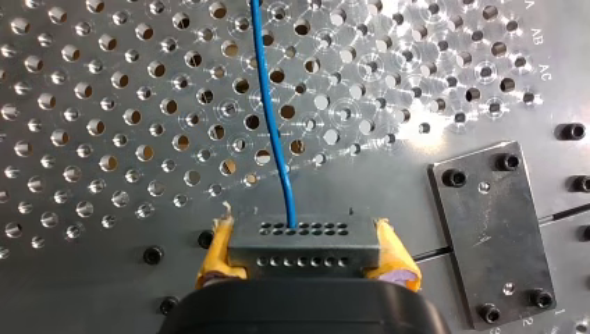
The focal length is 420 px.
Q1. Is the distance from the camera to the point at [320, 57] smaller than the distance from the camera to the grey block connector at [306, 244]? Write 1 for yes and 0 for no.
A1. 0

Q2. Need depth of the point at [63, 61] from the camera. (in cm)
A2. The depth is 22.0 cm.

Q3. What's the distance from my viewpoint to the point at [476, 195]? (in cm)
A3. The depth is 23.2 cm.

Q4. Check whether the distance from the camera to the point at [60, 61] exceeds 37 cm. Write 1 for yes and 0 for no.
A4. 0

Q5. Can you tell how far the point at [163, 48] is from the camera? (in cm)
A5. The point at [163, 48] sits about 22.2 cm away.

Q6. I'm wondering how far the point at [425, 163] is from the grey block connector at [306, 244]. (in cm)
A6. Best guess: 14.5 cm.

